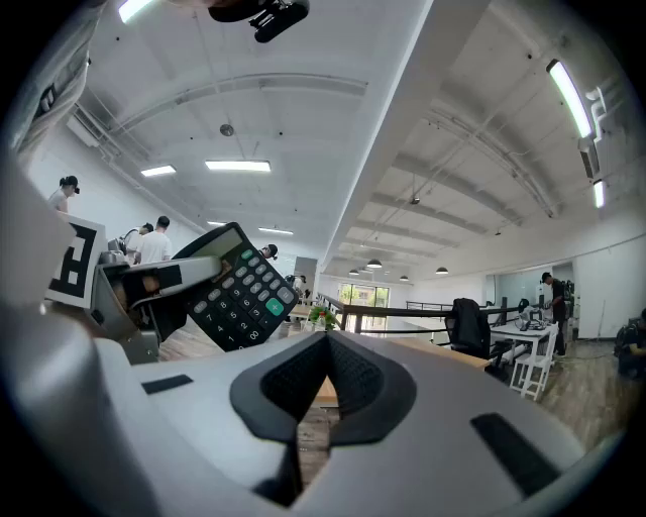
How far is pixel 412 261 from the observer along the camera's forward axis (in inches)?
301.76

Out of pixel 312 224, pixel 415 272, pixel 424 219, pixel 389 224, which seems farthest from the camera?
pixel 415 272

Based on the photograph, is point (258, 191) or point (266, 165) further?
point (258, 191)

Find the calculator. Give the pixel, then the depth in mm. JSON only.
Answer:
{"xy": [237, 287], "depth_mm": 178}

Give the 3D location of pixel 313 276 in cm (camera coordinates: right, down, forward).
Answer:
(-48.3, 73.1, 624.4)

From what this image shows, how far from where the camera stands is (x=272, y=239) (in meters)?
6.59

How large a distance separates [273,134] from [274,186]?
68.59 inches

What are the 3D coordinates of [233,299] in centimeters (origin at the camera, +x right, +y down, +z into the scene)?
(-11.3, 5.1, 17.0)

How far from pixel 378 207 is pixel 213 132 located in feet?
15.10

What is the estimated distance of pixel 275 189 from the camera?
4165 millimetres

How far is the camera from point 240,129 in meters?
2.19

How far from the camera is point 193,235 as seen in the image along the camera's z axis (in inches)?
223.00

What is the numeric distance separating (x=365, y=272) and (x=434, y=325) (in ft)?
14.82

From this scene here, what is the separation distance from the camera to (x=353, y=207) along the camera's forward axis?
183.4cm

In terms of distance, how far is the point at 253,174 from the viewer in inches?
139.38

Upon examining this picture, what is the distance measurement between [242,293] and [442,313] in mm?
2050

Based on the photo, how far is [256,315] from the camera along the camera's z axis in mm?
180

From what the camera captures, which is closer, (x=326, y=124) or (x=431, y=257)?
(x=326, y=124)
